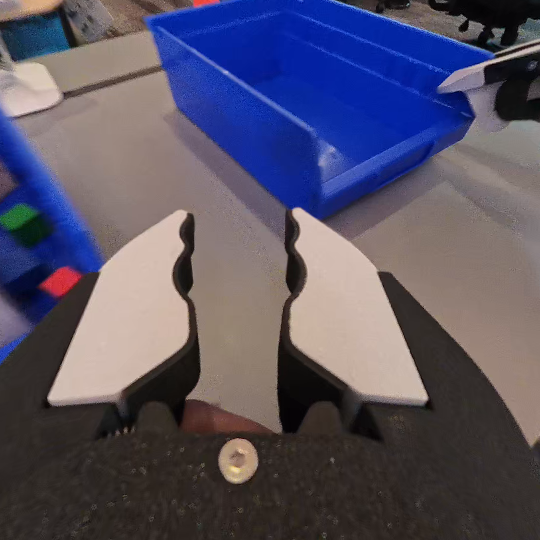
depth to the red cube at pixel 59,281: 0.223 meters
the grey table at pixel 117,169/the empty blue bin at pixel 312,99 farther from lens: The empty blue bin
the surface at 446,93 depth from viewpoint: 0.316 meters
